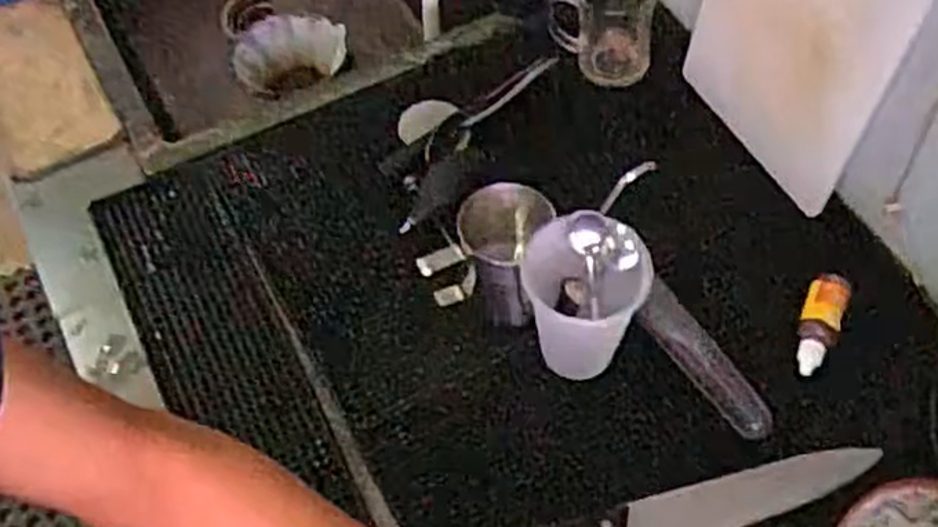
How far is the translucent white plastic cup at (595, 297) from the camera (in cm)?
68.9
